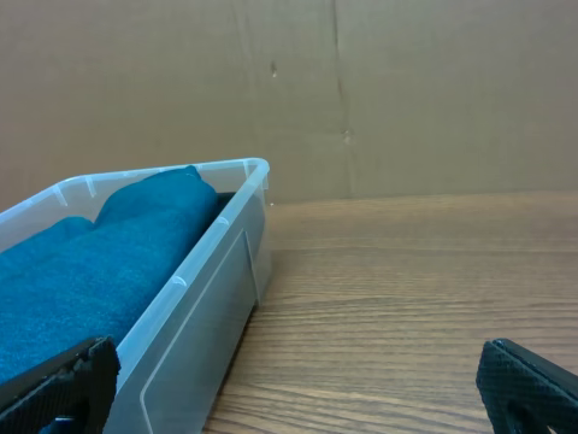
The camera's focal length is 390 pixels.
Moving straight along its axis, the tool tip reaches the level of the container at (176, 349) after 11.6 centimetres.
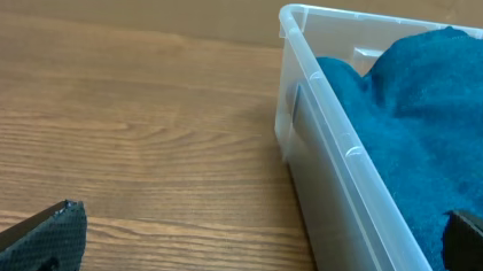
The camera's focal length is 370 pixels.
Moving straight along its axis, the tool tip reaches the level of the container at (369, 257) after 4.8 centimetres.
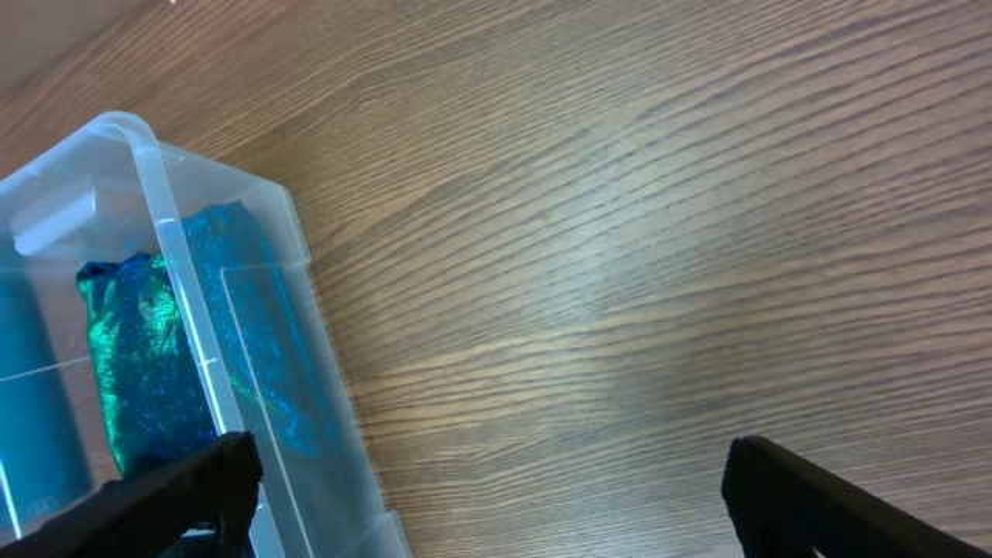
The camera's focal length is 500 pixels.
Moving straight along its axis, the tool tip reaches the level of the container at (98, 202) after 26.5 centimetres.
